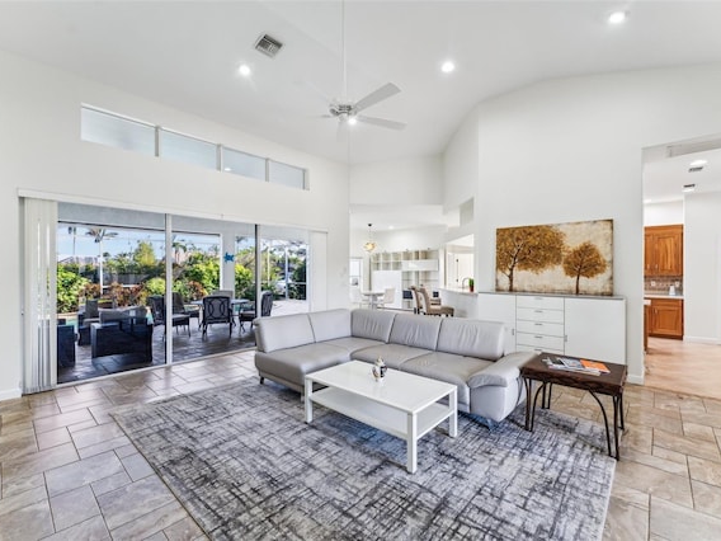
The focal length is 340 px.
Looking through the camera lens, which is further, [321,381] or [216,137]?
[216,137]

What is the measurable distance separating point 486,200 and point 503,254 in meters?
0.92

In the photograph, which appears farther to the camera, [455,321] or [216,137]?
[216,137]

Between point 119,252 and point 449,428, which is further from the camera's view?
point 119,252

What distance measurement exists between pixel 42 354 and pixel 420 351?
14.2 ft

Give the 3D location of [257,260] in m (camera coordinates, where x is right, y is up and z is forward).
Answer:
(-1.87, 0.18, 6.19)

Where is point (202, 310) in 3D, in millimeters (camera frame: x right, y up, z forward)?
(-2624, -664, 5680)

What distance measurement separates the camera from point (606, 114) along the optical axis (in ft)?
14.1

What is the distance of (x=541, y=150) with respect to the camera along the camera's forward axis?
4.82m

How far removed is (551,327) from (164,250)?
5573 mm

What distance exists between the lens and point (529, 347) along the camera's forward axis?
4.64 meters

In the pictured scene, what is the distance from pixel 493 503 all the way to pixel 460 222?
6.37 metres

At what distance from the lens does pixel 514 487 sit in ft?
7.03

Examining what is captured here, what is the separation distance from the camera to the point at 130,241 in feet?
15.5

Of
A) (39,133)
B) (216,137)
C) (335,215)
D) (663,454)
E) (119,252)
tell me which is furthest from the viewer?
(335,215)

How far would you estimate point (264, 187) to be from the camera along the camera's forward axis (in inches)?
241

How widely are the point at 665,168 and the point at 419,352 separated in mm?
4980

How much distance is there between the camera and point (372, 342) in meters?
4.44

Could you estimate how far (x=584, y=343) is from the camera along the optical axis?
4.24 meters

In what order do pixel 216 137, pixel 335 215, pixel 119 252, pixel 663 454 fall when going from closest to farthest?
1. pixel 663 454
2. pixel 119 252
3. pixel 216 137
4. pixel 335 215

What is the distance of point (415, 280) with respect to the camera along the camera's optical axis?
12360mm

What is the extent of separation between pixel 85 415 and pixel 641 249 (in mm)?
6418

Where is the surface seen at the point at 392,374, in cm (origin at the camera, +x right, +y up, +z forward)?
(30, -95, 311)
